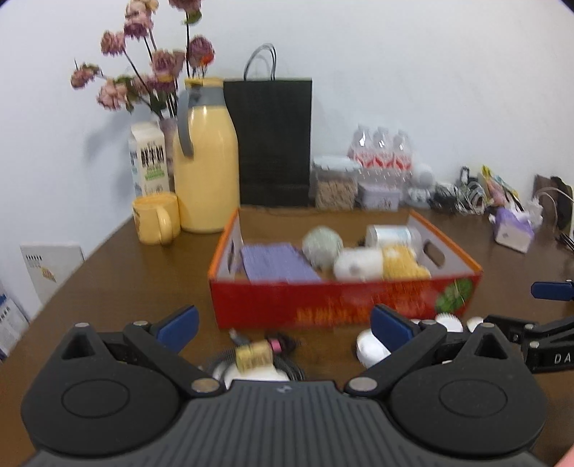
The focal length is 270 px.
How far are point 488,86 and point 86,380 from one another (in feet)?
3.721

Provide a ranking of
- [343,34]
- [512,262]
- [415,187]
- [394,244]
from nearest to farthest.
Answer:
[394,244] < [512,262] < [343,34] < [415,187]

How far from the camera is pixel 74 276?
354mm

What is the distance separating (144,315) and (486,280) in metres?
0.540

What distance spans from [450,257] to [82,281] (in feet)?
1.900

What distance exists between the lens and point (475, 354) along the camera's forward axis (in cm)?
6.7

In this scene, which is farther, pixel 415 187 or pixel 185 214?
pixel 415 187

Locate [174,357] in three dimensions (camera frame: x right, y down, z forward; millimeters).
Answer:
(-34, 37, 70)

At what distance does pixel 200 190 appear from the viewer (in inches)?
19.65

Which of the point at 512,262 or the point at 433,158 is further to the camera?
the point at 433,158

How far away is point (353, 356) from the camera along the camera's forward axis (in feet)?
0.824

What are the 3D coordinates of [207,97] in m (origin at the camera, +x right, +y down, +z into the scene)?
(-0.152, -0.261, 0.455)

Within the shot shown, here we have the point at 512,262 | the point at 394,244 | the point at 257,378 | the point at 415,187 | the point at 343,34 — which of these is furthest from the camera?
the point at 415,187

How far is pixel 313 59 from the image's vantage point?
2.061ft

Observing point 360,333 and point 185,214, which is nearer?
point 360,333

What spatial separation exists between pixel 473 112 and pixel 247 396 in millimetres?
1019

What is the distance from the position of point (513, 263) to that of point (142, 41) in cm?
111.2

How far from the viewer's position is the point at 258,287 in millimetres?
254

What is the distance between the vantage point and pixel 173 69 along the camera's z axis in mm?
445

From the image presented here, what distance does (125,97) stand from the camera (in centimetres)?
46.8

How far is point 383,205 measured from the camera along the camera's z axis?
2.193 feet

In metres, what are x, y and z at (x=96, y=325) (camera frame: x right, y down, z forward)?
(-0.242, 0.115, 0.265)

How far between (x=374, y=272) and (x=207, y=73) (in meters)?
0.655
